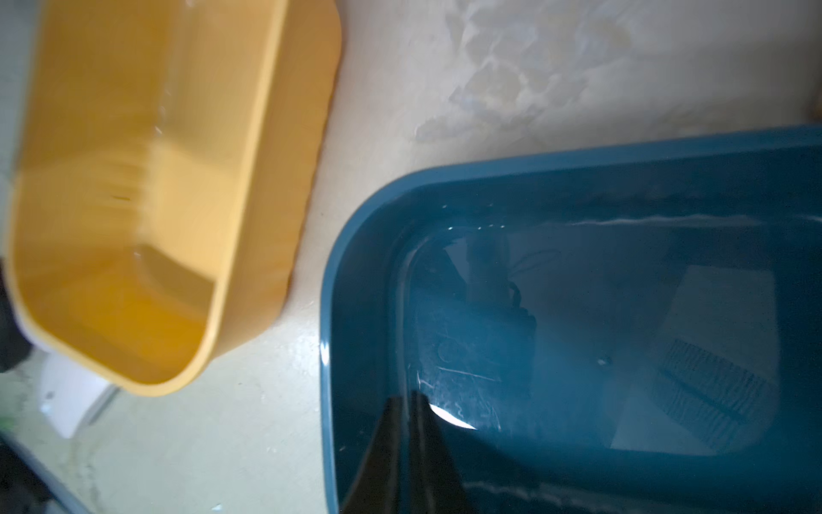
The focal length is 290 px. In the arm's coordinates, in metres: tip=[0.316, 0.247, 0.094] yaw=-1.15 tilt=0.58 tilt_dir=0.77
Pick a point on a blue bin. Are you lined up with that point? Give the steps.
Blue bin: pixel (589, 295)
Where the gripper would land: (434, 361)
Offset right in the picture ≈ 0.079 m
Offset up in the picture ≈ 0.037 m
Picture right, in the arm's axes = (cos(yaw), sin(yaw)) = (cos(-1.15), sin(-1.15)) = (0.408, -0.913)
Picture up, in the arm's axes = (-sin(yaw), cos(yaw)) = (0.913, 0.408)
Move = offset right * picture right + offset up * picture up = 0.079 * (0.408, -0.913) + 0.037 * (0.913, 0.408) = (0.066, -0.057) m
New position = tip + move = (0.316, 0.247) + (0.066, -0.057) = (0.382, 0.190) m
Distance to move = sqrt(0.066^2 + (-0.057)^2) = 0.087 m
Lined up (within 0.02 m)? 0.087 >= 0.02, so no
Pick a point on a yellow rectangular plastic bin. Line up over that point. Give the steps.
Yellow rectangular plastic bin: pixel (181, 95)
Where the gripper would land: (434, 361)
Offset right in the picture ≈ -0.190 m
Offset up in the picture ≈ 0.168 m
Picture right, in the arm's axes = (cos(yaw), sin(yaw)) = (cos(-1.15), sin(-1.15)) = (0.408, -0.913)
Picture up, in the arm's axes = (-sin(yaw), cos(yaw)) = (0.913, 0.408)
Move = offset right * picture right + offset up * picture up = -0.190 * (0.408, -0.913) + 0.168 * (0.913, 0.408) = (0.076, 0.242) m
New position = tip + move = (0.316, 0.247) + (0.076, 0.242) = (0.392, 0.489) m
Distance to move = sqrt(0.076^2 + 0.242^2) = 0.254 m
Already lined up (within 0.02 m)? 0.254 >= 0.02, so no
